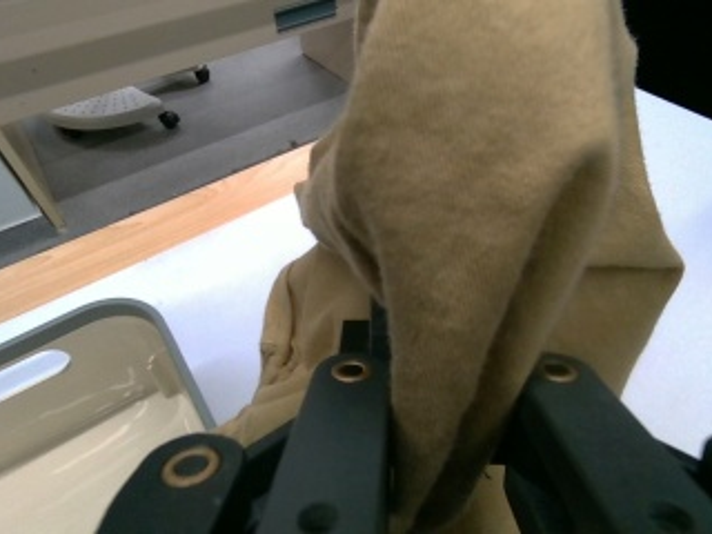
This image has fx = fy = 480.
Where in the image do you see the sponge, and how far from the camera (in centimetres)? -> Not in this picture
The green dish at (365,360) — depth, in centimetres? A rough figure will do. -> Not in frame
